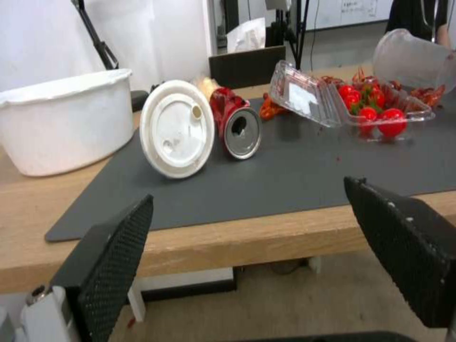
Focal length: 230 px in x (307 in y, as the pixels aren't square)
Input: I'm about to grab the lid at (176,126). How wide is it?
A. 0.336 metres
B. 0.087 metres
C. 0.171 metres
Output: B.
